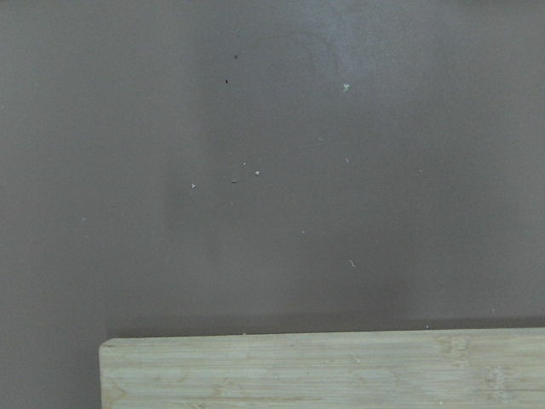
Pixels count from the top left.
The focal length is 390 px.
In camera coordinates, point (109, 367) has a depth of 11.3 in.
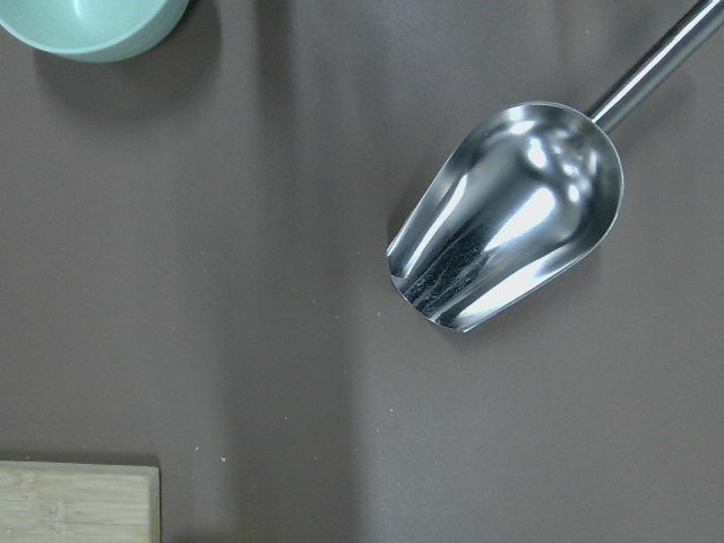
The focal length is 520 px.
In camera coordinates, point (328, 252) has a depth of 13.6 in.
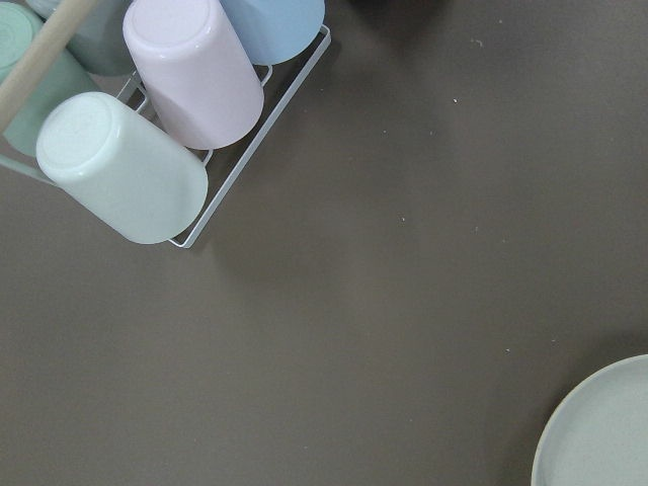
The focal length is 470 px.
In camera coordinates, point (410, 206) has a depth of 15.7 in.
